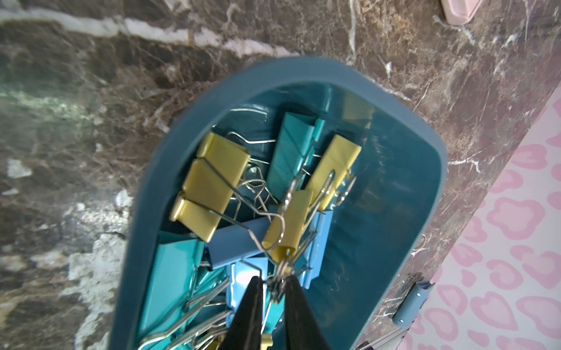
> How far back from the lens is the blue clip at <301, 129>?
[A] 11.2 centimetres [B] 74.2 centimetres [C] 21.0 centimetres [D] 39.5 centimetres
[A] 11.2 centimetres
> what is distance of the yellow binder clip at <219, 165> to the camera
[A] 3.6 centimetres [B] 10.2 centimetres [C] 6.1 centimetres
[B] 10.2 centimetres
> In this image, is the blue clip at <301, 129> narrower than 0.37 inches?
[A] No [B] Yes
[A] No
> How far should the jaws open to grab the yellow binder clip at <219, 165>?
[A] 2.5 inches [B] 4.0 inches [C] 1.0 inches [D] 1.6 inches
[C] 1.0 inches
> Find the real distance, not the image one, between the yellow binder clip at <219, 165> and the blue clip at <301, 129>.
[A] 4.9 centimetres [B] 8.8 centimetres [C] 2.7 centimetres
[A] 4.9 centimetres
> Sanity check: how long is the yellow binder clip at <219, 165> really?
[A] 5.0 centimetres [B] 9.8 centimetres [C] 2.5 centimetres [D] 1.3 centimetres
[A] 5.0 centimetres
